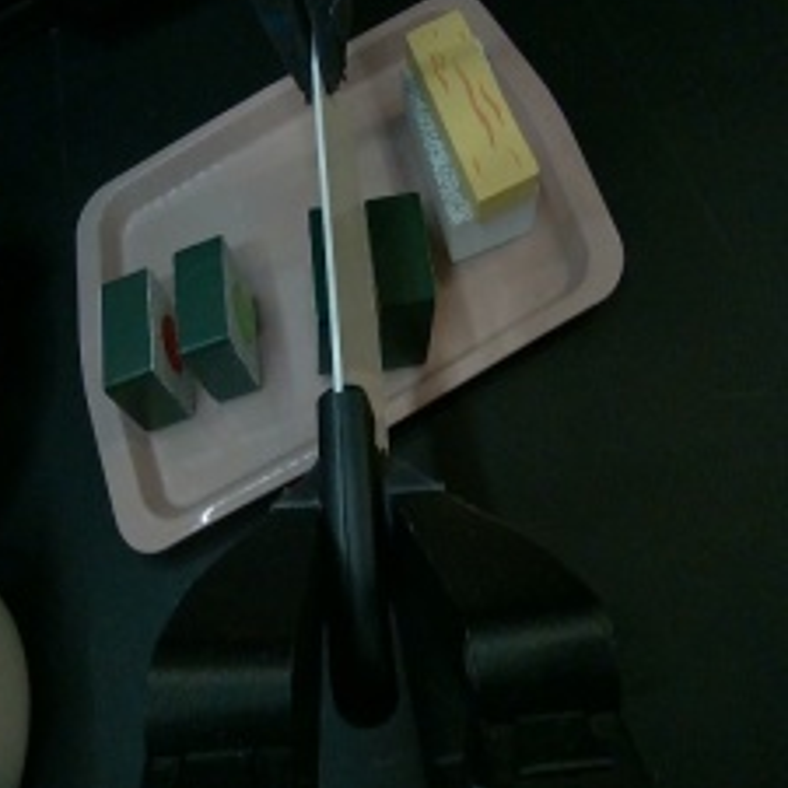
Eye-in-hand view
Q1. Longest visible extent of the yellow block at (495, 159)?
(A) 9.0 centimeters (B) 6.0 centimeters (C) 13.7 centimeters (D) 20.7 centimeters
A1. (A)

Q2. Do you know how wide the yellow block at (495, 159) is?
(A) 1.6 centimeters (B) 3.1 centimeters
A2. (B)

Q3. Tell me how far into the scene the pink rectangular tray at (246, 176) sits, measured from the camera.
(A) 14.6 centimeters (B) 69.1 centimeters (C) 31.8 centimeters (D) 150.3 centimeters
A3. (C)

